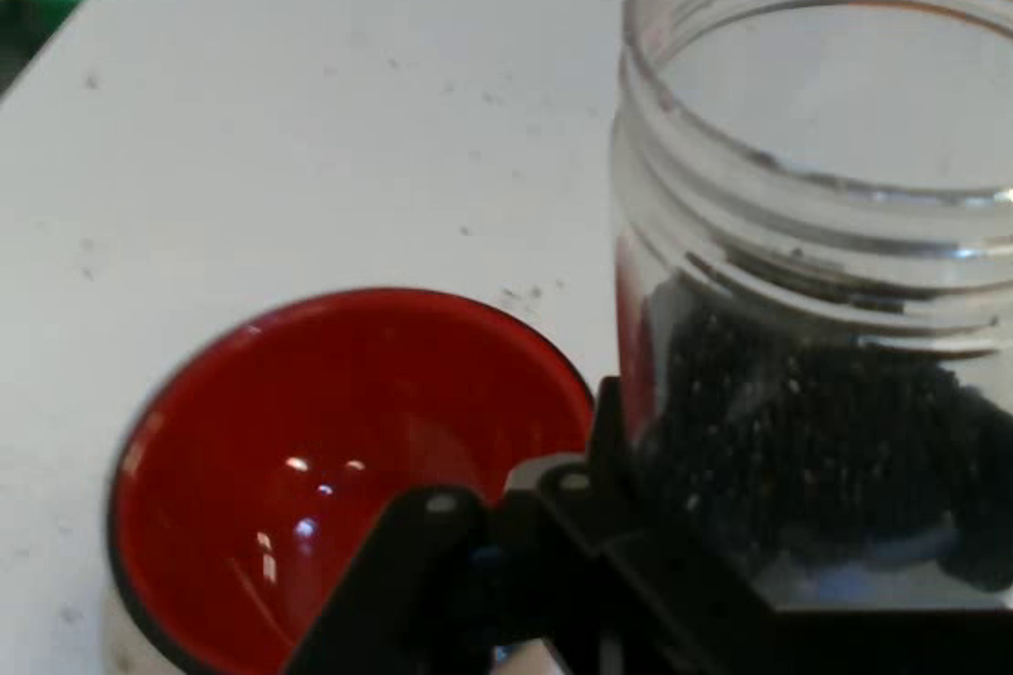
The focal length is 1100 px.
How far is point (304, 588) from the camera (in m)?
0.381
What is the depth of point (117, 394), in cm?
44.6
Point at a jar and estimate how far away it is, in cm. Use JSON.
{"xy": [927, 383], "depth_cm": 11.7}
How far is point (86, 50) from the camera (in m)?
0.624
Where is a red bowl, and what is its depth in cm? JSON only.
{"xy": [339, 401], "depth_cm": 40.8}
